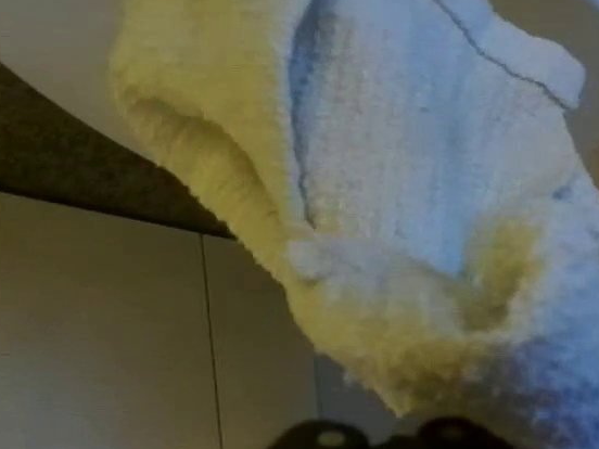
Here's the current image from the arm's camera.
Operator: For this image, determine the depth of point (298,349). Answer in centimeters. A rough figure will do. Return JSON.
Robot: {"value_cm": 218}
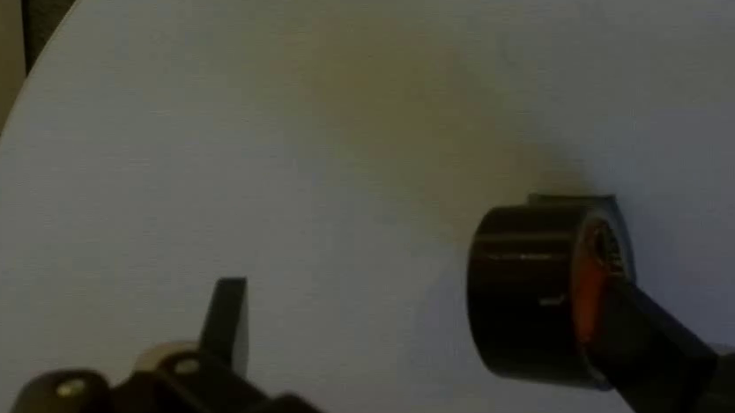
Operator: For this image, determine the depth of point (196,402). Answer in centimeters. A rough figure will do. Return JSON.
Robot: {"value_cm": 10}
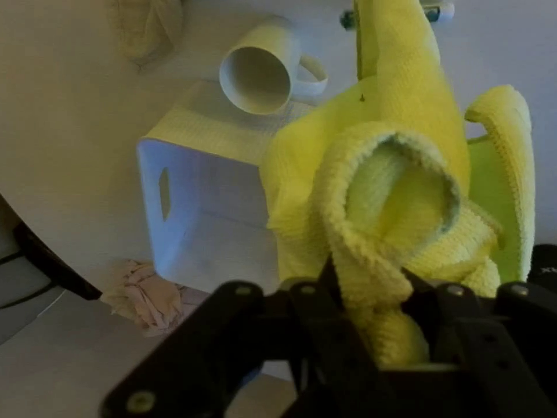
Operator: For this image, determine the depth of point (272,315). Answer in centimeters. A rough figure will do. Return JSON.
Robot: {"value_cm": 11}
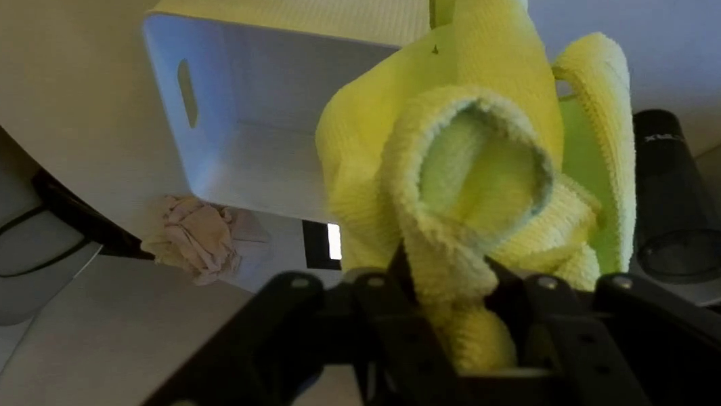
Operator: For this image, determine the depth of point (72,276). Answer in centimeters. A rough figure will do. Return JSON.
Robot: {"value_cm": 124}
